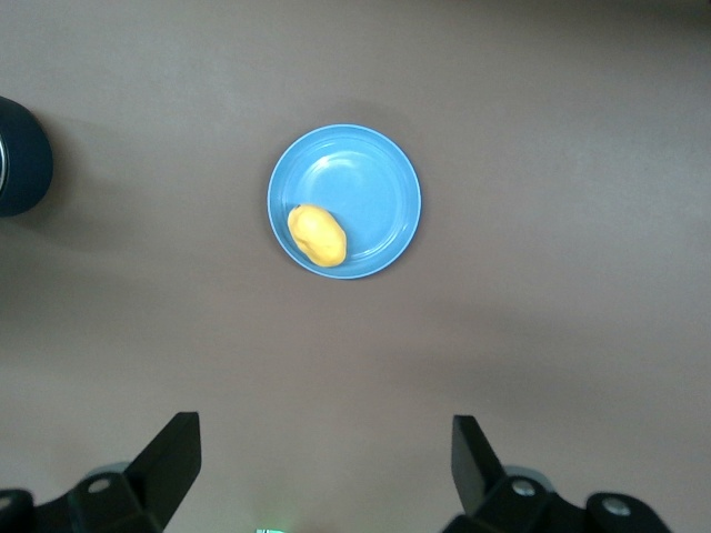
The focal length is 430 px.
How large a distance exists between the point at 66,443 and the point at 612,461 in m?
0.848

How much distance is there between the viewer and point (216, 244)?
0.599 metres

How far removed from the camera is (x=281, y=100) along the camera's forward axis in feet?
1.835

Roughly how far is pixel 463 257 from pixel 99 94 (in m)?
0.533

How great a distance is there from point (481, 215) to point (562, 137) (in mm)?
145

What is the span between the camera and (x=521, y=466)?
25.91 inches

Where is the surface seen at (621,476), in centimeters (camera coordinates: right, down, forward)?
(40.7, 32.3, 65.9)

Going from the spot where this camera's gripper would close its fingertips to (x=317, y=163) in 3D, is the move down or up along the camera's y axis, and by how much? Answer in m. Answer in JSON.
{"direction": "up", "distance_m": 0.198}

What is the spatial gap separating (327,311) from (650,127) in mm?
496

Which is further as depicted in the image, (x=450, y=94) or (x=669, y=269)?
(x=669, y=269)

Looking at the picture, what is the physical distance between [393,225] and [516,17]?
30.2 centimetres

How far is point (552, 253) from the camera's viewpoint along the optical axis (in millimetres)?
593

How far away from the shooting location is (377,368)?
0.631 metres

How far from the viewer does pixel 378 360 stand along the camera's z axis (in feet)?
2.062

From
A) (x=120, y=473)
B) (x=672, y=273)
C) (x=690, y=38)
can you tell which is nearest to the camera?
(x=120, y=473)

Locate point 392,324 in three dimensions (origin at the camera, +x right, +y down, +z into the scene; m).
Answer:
(0.049, 0.081, 0.617)

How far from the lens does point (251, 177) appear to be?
58.0 cm

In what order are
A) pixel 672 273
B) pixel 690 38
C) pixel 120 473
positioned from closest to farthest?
1. pixel 120 473
2. pixel 690 38
3. pixel 672 273

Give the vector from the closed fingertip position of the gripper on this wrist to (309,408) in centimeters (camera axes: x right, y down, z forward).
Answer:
(-6.3, 15.1, 48.2)

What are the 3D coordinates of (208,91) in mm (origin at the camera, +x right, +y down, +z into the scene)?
(-196, -231, 559)

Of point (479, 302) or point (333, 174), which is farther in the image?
point (479, 302)

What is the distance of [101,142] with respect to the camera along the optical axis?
22.59 inches

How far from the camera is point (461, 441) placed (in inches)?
5.20

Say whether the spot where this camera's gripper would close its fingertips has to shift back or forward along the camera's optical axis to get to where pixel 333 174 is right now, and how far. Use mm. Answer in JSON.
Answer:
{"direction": "forward", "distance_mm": 408}

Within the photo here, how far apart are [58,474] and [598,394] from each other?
84.5 centimetres

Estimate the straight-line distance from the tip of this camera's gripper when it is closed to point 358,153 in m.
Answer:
0.453
